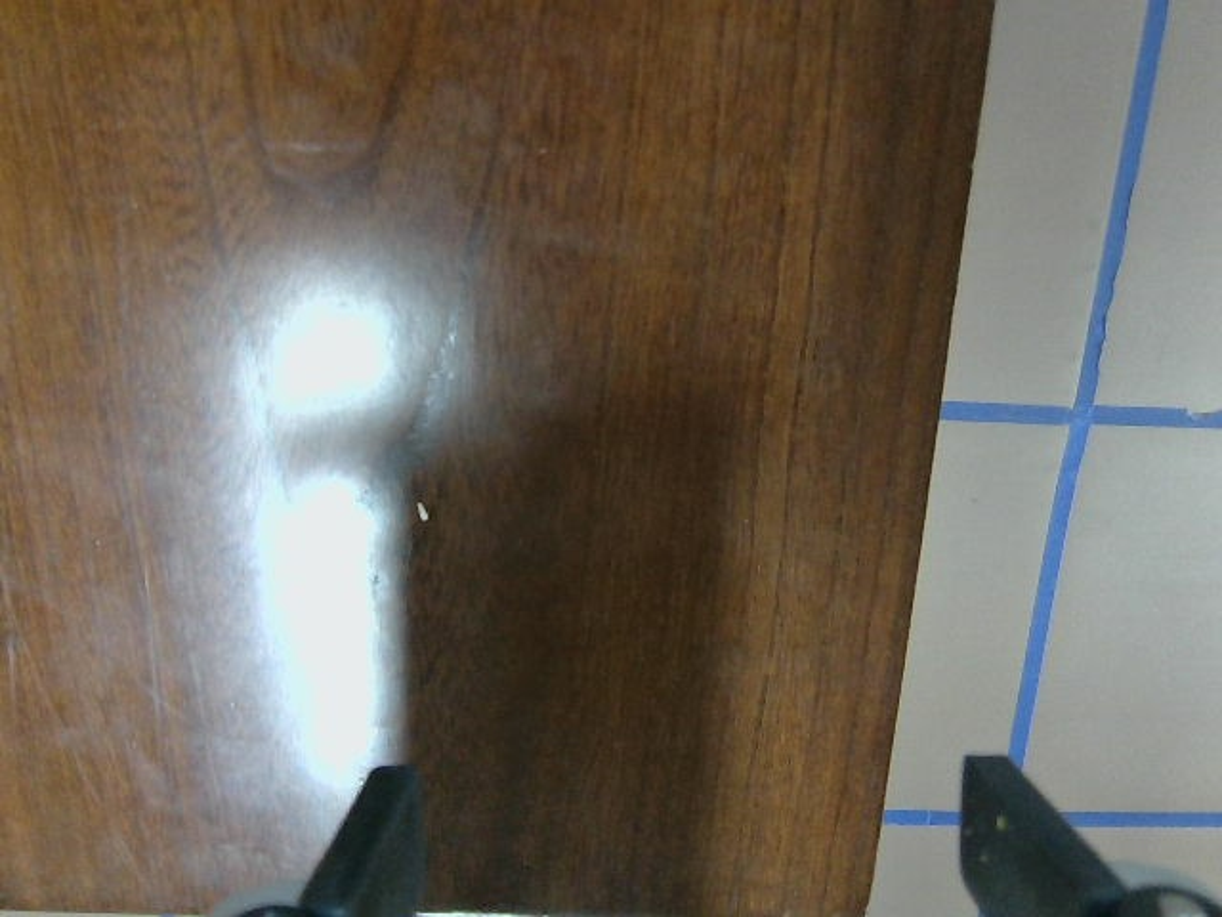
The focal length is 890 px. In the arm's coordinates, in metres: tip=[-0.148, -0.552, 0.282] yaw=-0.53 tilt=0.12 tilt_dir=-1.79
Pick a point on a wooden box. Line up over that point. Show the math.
Wooden box: at (575, 383)
Going straight down, the gripper lands at: (653, 610)
Error right in the image ~ -0.018 m
Error up in the image ~ 0.062 m
Image right, in the arm's axes = (cos(yaw), sin(yaw)) = (cos(-0.53), sin(-0.53)) = (0.863, -0.506)
Image up, in the arm's axes = (-sin(yaw), cos(yaw)) = (0.506, 0.863)
Move = error right * image right + error up * image up = -0.018 * (0.863, -0.506) + 0.062 * (0.506, 0.863) = (0.016, 0.063) m
Goal = tip + move = (-0.148, -0.552) + (0.016, 0.063) = (-0.132, -0.489) m
Length of the move = sqrt(0.016**2 + 0.063**2) = 0.065 m
Lined up before the move (within 0.02 m)? 0.065 >= 0.02, so no
